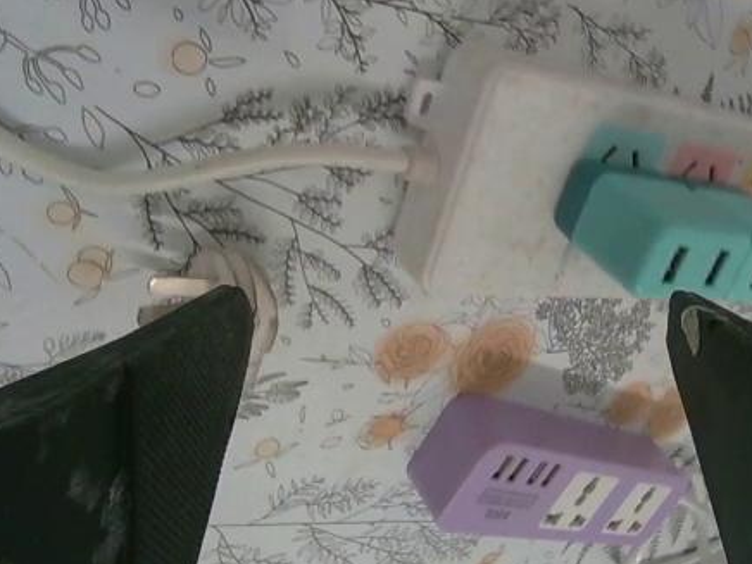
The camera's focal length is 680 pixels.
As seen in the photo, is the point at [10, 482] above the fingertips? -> No.
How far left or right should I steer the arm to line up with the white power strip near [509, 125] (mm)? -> Maybe 15 millimetres to the right.
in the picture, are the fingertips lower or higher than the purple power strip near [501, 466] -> The fingertips are higher in the picture.
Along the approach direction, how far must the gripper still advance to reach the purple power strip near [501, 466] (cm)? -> Roughly 1.9 centimetres ahead of the tips.
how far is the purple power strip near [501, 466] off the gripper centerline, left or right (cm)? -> It comes to 1.9 centimetres to the right.
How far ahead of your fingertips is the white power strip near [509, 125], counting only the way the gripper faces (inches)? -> About 2.7 inches, forward only.
